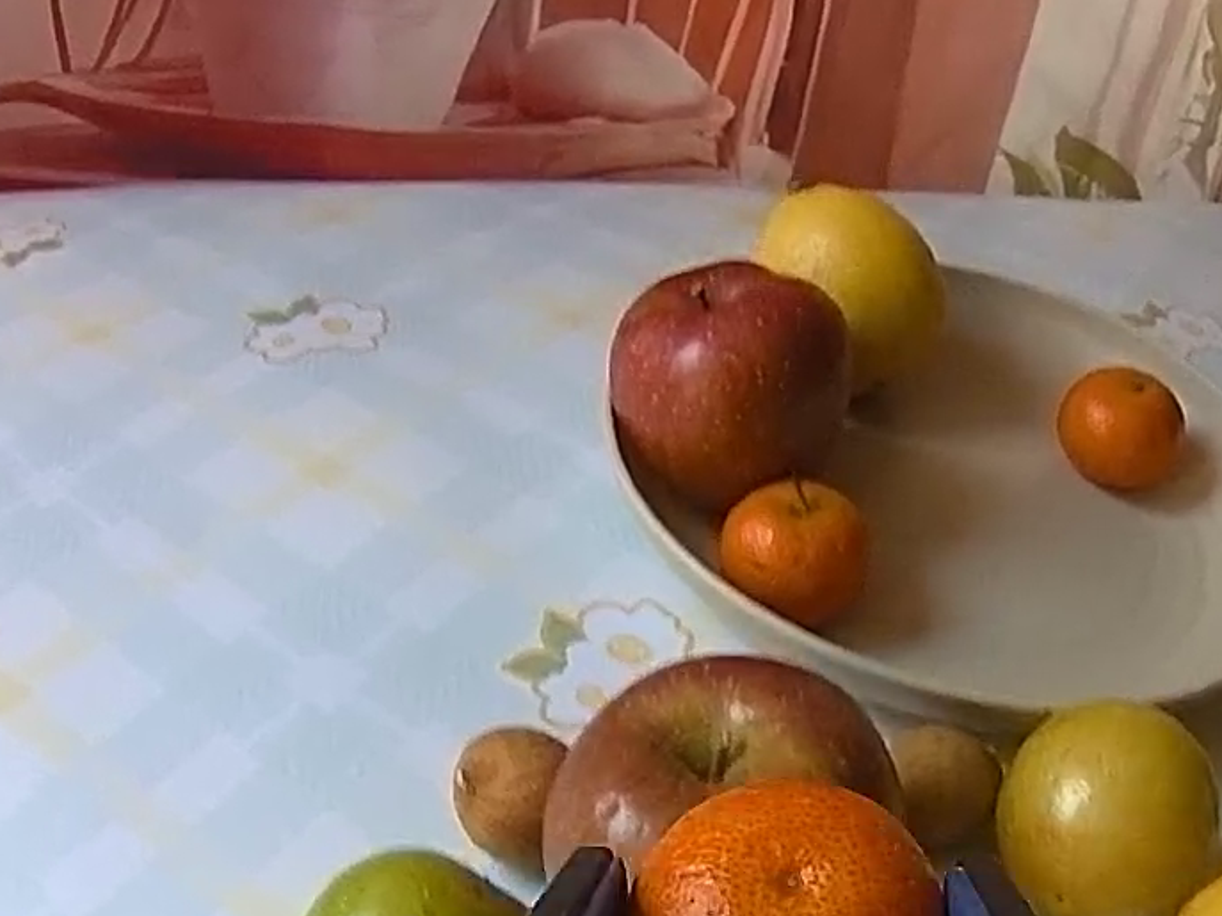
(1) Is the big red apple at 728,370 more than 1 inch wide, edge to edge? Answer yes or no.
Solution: yes
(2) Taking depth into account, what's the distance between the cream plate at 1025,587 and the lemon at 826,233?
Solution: roughly 4.5 inches
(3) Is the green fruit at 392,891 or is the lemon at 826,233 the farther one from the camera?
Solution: The more distant is the lemon.
